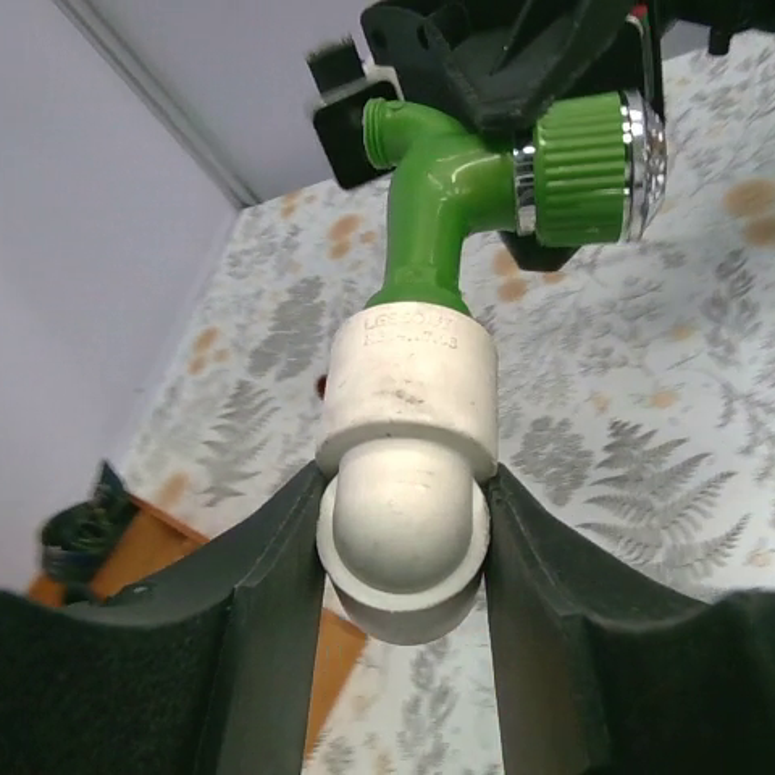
If you pan a magnifier upward starting at the photo's bottom edge, which of the white fitting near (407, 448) or the ribbed green knob does it pass over first?
The white fitting.
Could the gripper sweep through the whole left half of the photo and hit the ribbed green knob?
No.
If pixel rows were numbered from the bottom of the photo upward, which of the white fitting or the ribbed green knob would sit on a higher-numbered row?
The ribbed green knob.
If x runs from the photo's left edge rightward, is the ribbed green knob's x minus the white fitting's x negative?
No.
